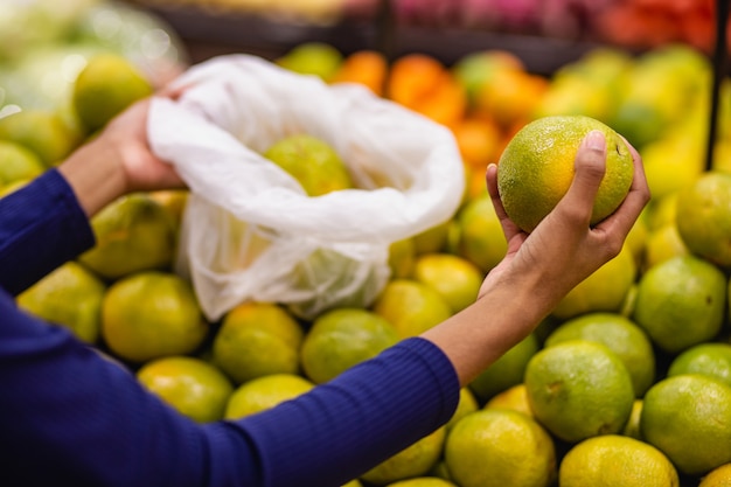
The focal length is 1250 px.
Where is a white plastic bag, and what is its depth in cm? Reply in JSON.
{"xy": [275, 207], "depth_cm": 79.4}
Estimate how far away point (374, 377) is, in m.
0.605
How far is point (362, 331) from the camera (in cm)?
80.3
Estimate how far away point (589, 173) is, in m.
0.585
